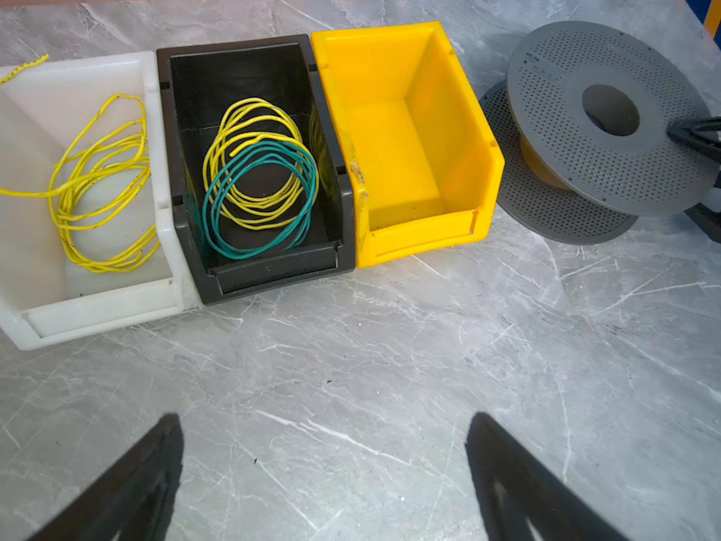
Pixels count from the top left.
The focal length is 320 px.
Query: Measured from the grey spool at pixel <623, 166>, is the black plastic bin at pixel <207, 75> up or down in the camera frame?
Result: up
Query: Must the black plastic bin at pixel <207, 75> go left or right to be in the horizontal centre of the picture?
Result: right
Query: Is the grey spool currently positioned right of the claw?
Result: yes
